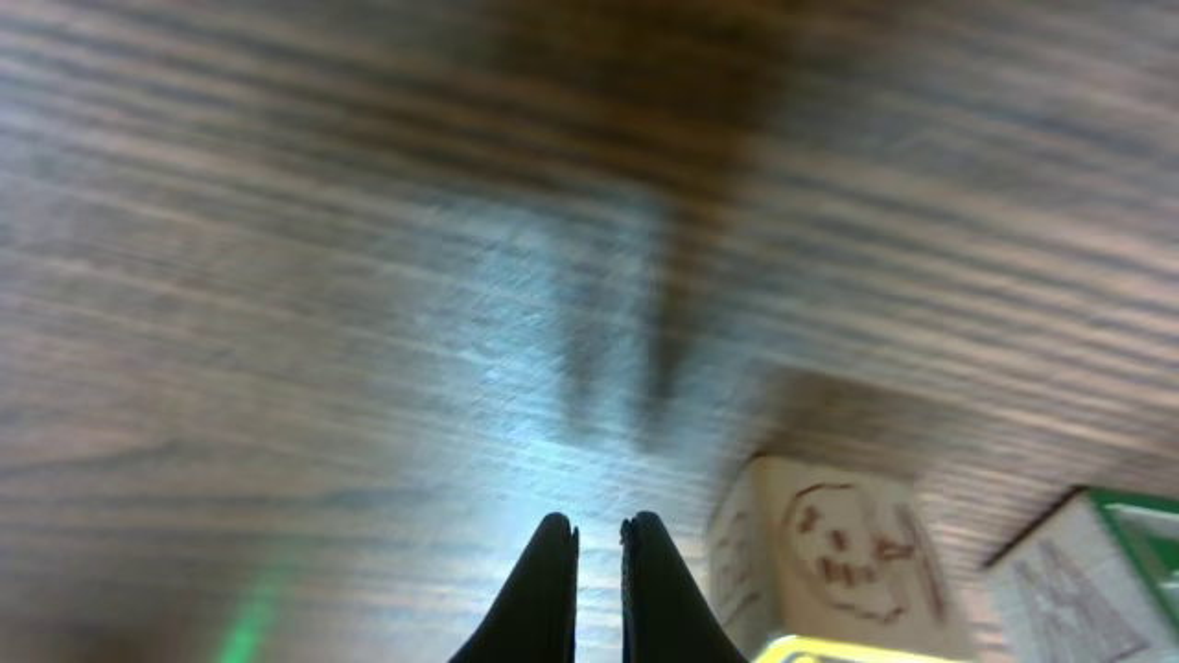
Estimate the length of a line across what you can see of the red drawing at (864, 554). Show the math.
True size ≈ 2.7 cm
Edge pixels: (782, 521), (942, 586)
Size in pixels = √((942 − 782)² + (586 − 521)²) = 173 px
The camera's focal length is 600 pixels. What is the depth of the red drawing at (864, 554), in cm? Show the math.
Depth = focal length × true size ÷ size in pixels = 600 × 2.7 ÷ 173 = 9.4 cm
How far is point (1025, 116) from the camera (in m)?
0.063
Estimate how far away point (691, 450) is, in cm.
10.3
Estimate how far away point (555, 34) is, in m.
0.061
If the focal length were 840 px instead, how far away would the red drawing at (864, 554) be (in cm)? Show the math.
Depth = focal length × true size ÷ size in pixels = 840 × 2.7 ÷ 173 = 13.1 cm
